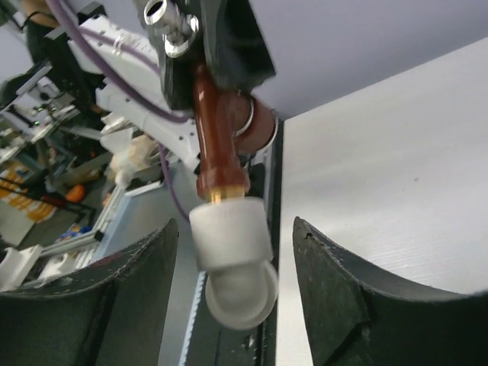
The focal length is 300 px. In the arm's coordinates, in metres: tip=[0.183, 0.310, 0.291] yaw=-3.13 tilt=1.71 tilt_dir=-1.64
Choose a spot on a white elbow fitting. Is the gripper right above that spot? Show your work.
White elbow fitting: at (231, 234)
Spot straight below the gripper: (236, 225)
Error right in the picture ≈ 0.001 m
Error up in the picture ≈ -0.011 m
Picture right, in the arm's axes = (cos(yaw), sin(yaw)) = (cos(-3.13), sin(-3.13)) = (-1.000, -0.012)
Picture up, in the arm's axes = (-sin(yaw), cos(yaw)) = (0.012, -1.000)
Move = error right · picture right + error up · picture up = 0.001 · (-1.000, -0.012) + (-0.011) · (0.012, -1.000) = (-0.001, 0.011) m
New position = tip + move = (0.183, 0.310) + (-0.001, 0.011) = (0.182, 0.321) m
Distance to move = √((-0.001)² + 0.011²) = 0.011 m
Lined up (within 0.02 m)? 0.011 < 0.02, so yes
